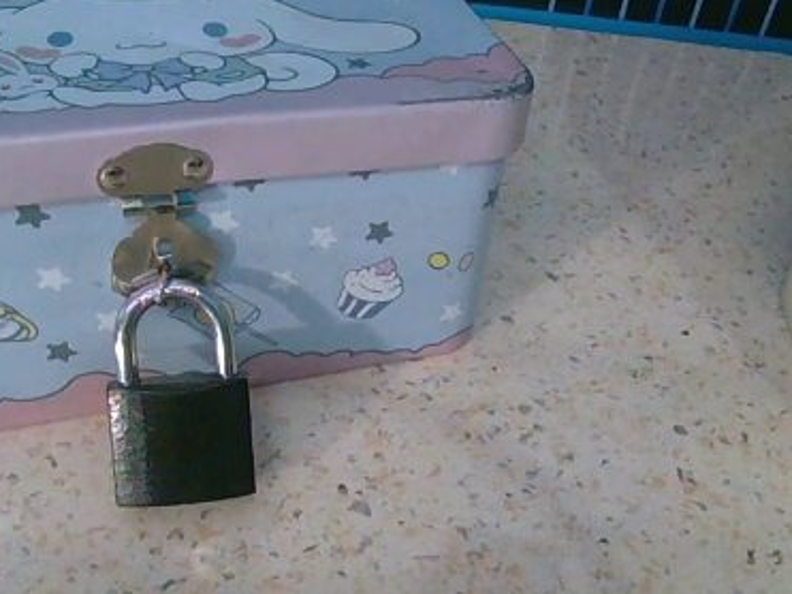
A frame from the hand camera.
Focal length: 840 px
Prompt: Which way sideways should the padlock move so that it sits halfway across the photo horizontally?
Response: Right

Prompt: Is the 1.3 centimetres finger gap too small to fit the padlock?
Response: Yes

